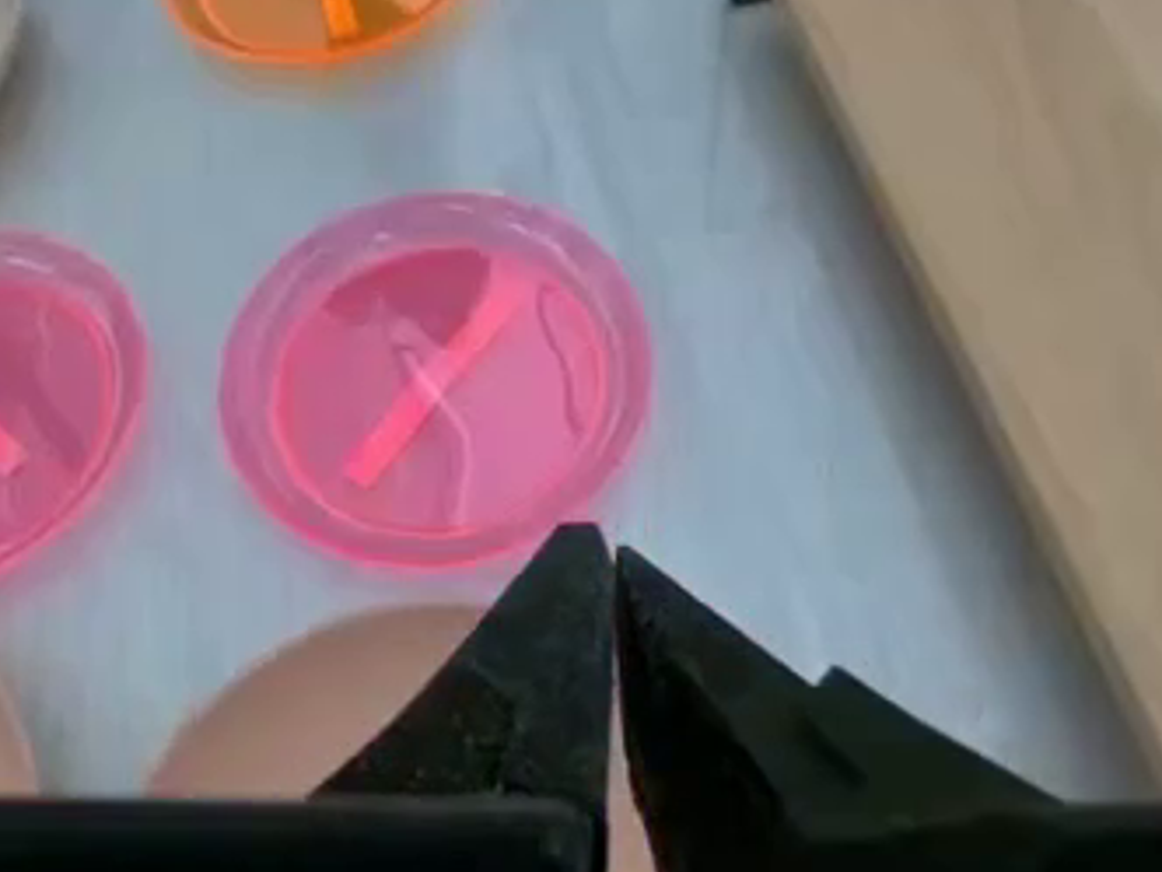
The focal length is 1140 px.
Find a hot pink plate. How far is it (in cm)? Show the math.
Pixel: (432, 379)
Endpoints: (222, 379), (649, 379)
Apparent size = 649 − 222 = 427 px
Actual size ≈ 15.7 cm
Depth = focal length × actual size ÷ apparent size = 1140 × 15.7 ÷ 427 = 41.9 cm
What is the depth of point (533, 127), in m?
0.47
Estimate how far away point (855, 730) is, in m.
0.07
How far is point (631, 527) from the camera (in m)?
0.38
